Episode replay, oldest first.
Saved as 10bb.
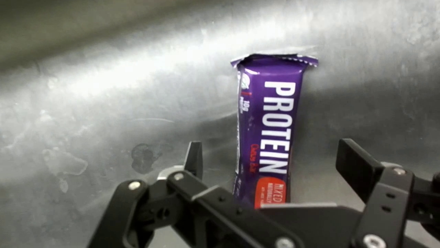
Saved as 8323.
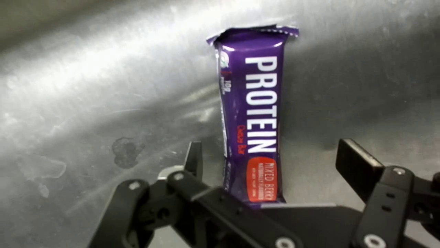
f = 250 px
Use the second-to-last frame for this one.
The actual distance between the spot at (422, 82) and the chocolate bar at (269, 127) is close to 9.5 centimeters.
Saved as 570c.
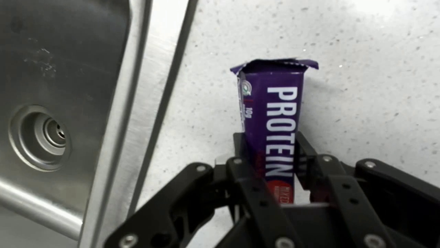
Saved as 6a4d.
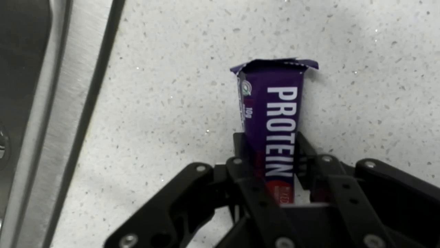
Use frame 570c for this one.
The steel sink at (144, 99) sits 21.3 centimeters from the camera.
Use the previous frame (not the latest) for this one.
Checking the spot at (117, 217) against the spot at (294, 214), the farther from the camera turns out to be the spot at (117, 217).
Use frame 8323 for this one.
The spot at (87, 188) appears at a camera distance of 18.9 centimeters.
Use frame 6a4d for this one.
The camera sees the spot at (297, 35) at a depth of 15.7 centimeters.
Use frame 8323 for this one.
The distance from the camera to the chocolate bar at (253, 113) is 14.6 centimeters.
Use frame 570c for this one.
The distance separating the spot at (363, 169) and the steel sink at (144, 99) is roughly 16.8 centimeters.
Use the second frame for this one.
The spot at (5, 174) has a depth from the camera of 18.5 centimeters.
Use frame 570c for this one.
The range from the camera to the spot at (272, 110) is 14.0 centimeters.
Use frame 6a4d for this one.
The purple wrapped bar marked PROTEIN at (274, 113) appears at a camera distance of 14.2 centimeters.
